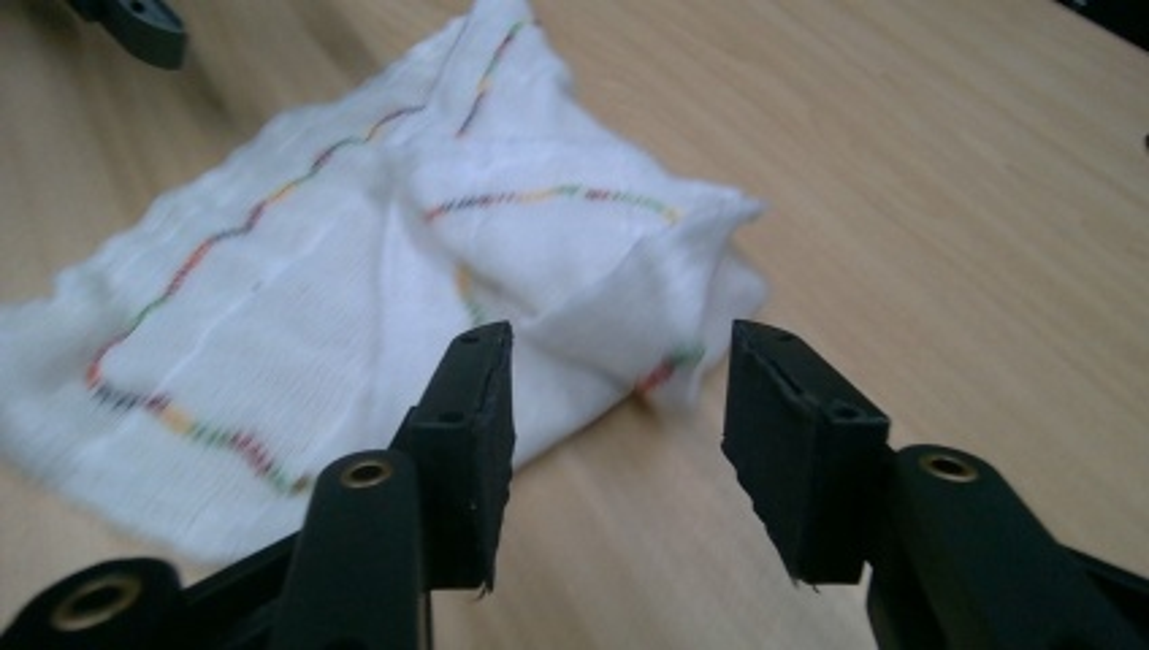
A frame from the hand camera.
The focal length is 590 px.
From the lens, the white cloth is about 0.181 meters away.
